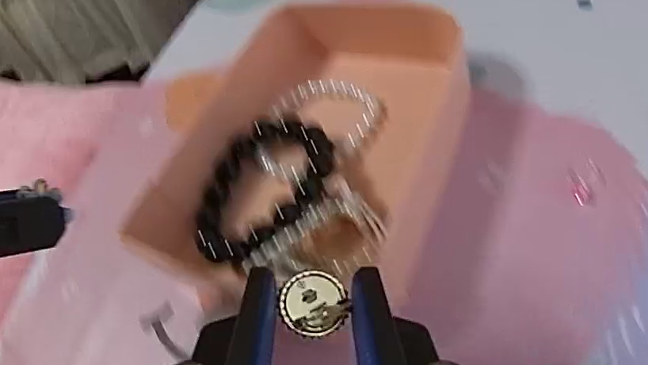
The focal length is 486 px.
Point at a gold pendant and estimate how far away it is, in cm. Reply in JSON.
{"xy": [312, 305], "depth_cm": 12.3}
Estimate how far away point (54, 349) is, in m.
0.256
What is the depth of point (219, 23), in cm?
40.0
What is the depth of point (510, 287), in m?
0.193
